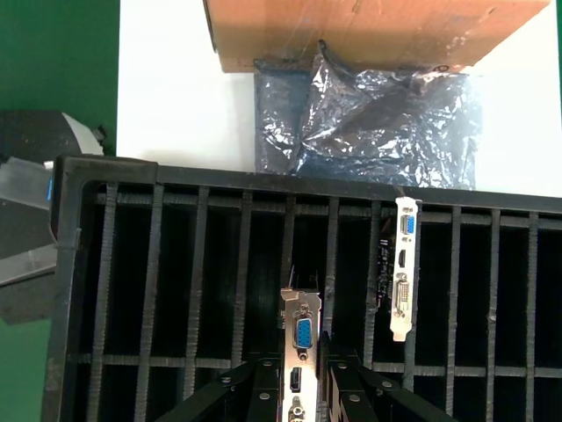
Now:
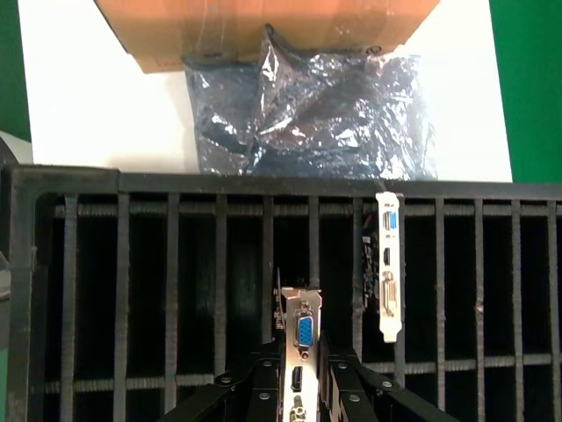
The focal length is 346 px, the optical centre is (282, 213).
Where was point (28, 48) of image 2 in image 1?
[125, 41]
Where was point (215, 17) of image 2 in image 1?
[305, 26]
